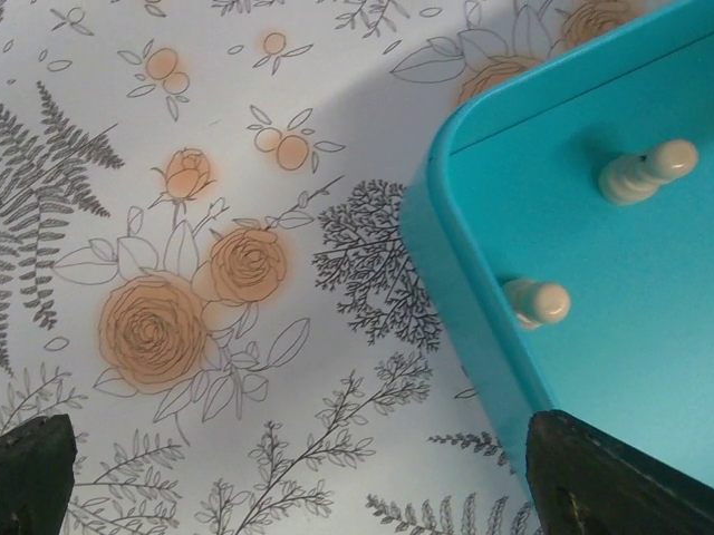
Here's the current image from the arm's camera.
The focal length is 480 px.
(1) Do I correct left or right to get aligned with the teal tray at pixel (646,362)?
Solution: Right.
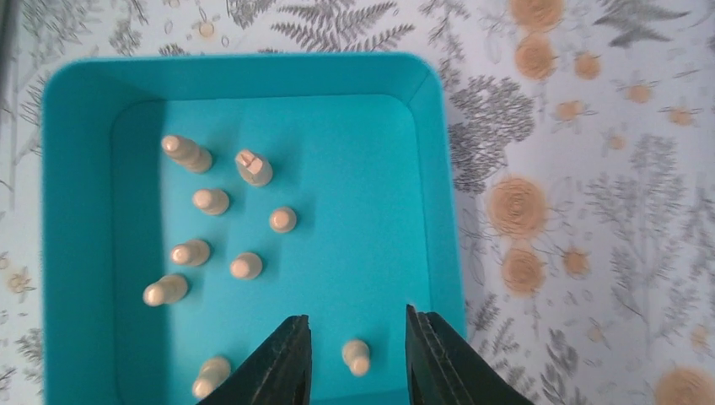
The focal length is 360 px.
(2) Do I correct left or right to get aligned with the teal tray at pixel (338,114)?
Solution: Left.
